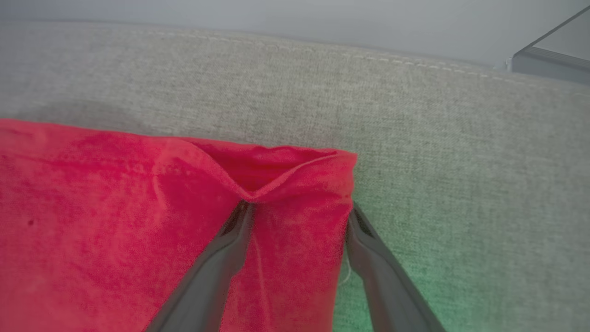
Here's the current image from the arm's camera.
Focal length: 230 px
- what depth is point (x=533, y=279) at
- It's 11.0 cm away.
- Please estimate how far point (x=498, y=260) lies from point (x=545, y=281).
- Estimated: 3.5 cm.
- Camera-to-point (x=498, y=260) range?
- Its depth is about 10.6 cm.
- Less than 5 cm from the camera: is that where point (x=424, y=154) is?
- No.
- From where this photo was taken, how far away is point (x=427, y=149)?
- Close to 12.5 cm.
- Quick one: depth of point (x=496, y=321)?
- Close to 10.7 cm.
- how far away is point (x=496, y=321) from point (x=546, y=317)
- Somewhere around 3.0 cm.
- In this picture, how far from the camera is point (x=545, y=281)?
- Roughly 11.1 cm from the viewpoint.
